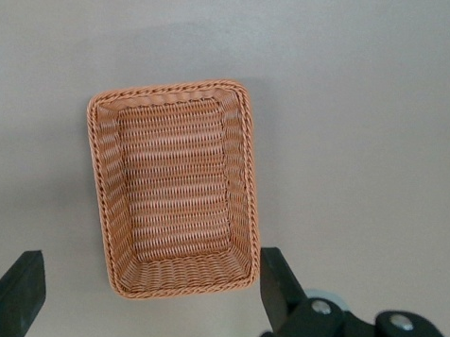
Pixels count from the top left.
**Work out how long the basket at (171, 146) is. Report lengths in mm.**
about 334 mm

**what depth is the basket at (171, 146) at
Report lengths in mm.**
about 600 mm

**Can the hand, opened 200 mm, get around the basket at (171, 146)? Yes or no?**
no

